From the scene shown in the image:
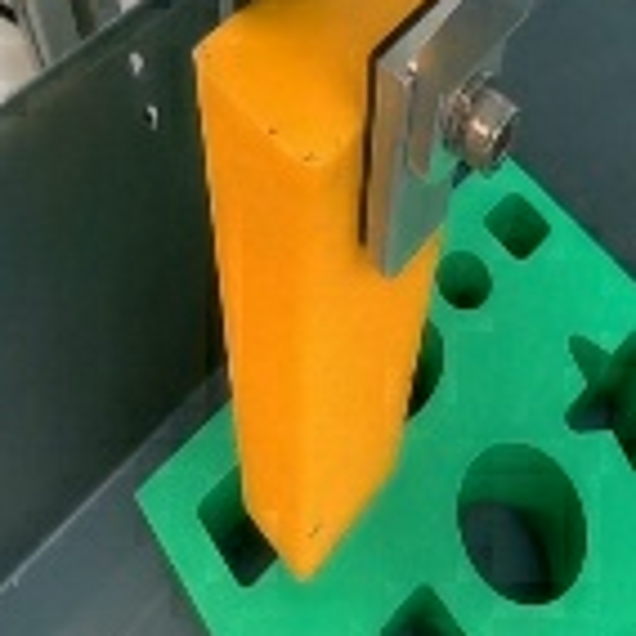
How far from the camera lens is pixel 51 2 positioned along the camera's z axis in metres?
0.304

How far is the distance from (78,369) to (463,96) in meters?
0.243

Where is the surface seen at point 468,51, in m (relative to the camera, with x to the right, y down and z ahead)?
(0.025, -0.033, 0.115)

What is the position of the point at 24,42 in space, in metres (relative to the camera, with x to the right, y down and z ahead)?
(-0.148, -0.104, 0.344)

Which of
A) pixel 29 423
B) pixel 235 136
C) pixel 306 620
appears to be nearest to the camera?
pixel 235 136

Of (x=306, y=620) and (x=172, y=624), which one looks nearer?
(x=306, y=620)

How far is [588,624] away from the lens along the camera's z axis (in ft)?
0.897

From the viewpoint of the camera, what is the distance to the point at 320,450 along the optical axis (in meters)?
0.207

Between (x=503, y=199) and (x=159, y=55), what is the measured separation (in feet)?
0.594

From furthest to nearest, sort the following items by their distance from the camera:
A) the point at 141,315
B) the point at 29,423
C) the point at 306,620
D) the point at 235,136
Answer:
the point at 141,315 → the point at 29,423 → the point at 306,620 → the point at 235,136

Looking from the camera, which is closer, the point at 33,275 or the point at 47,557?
the point at 33,275

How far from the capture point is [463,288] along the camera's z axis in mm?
358

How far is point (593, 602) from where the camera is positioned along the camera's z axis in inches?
10.91

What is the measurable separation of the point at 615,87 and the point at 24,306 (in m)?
0.313

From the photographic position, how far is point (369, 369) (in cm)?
19.8

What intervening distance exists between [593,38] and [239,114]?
32.1 cm

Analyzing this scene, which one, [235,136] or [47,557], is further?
[47,557]

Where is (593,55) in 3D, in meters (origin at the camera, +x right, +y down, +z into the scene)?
(0.152, -0.109, 0.386)

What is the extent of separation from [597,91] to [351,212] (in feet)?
0.978

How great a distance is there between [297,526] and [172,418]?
144mm

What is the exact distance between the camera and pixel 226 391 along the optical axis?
365mm

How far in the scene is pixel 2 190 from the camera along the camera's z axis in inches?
10.28

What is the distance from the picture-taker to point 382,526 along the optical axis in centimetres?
28.8
